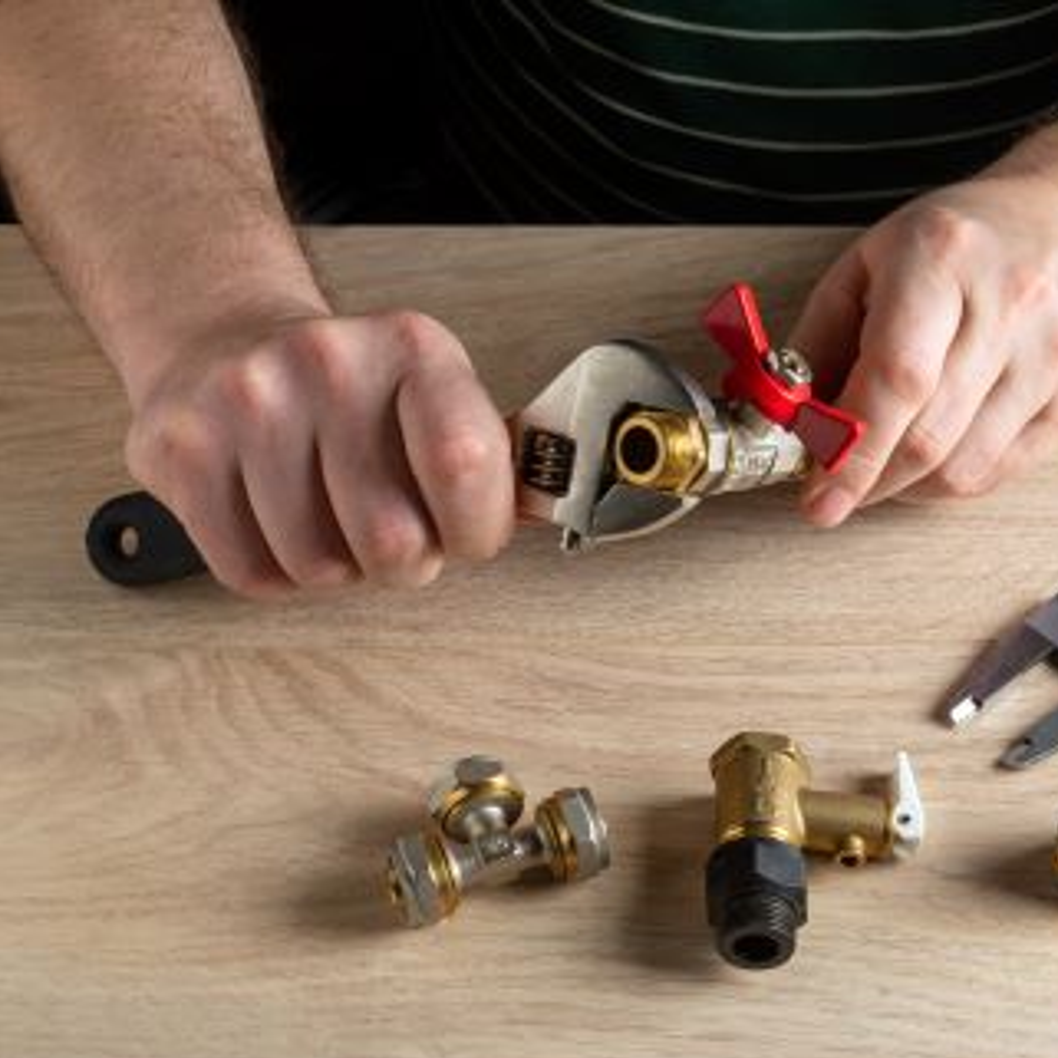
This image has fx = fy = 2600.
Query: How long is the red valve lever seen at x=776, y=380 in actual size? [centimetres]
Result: Roughly 5.4 cm at its longest.
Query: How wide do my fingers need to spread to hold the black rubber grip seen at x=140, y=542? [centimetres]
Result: Best guess: 2.6 cm.
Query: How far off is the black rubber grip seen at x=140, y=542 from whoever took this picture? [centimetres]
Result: Maybe 73.8 cm.
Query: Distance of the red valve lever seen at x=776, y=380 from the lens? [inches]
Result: Roughly 26.7 in from the viewpoint.
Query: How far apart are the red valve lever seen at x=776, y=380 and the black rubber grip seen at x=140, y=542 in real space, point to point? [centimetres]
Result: 19.5 cm
